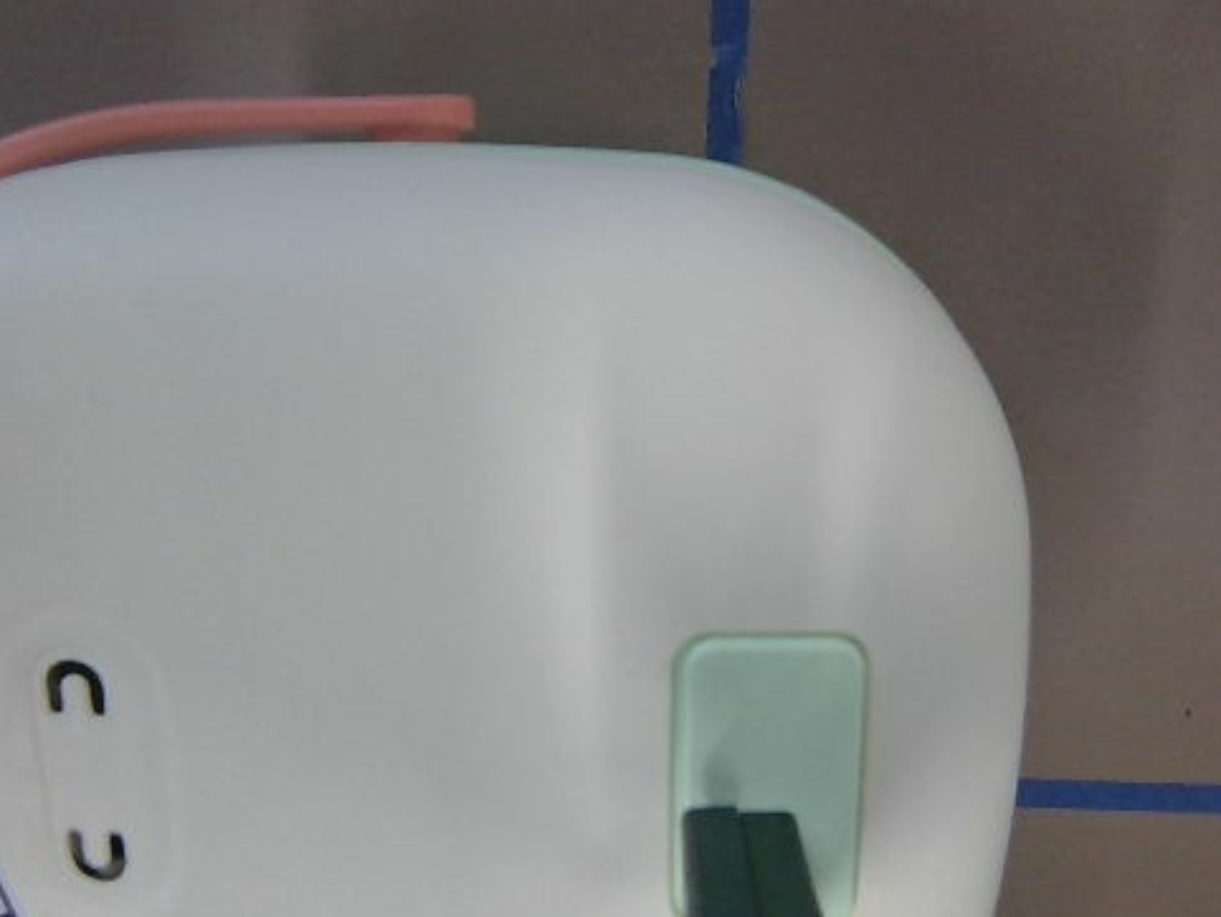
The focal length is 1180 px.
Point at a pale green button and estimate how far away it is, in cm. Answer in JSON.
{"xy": [766, 705], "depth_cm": 15.4}
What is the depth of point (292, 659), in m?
0.155
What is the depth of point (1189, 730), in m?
0.355
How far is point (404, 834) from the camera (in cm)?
15.9
